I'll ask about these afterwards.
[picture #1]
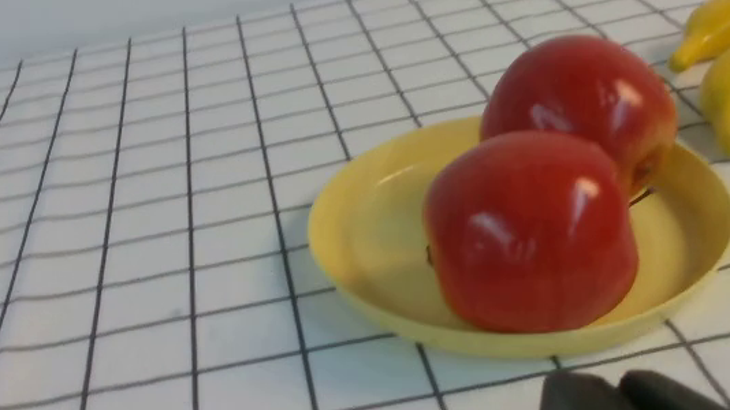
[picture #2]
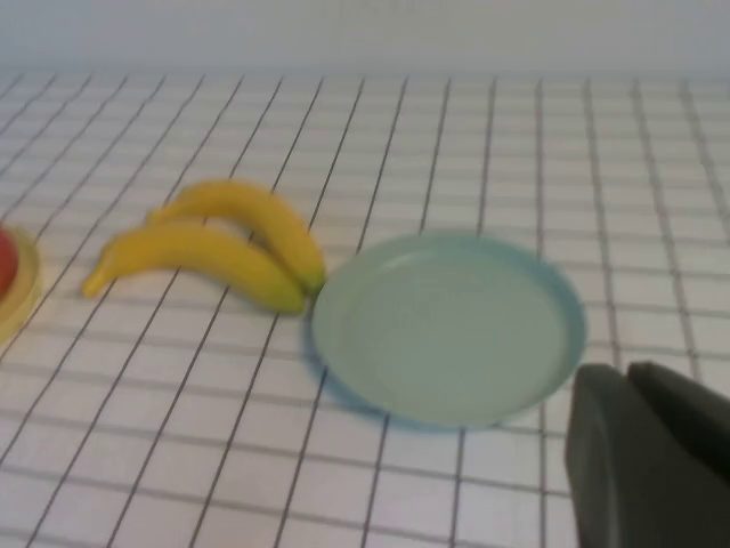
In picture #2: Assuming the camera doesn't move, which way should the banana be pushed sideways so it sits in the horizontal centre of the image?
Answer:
right
